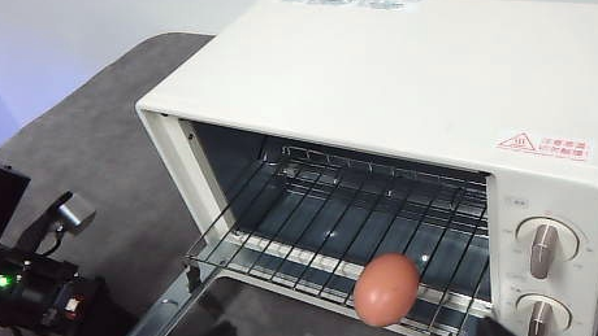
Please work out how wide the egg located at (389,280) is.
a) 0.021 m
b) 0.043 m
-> b)
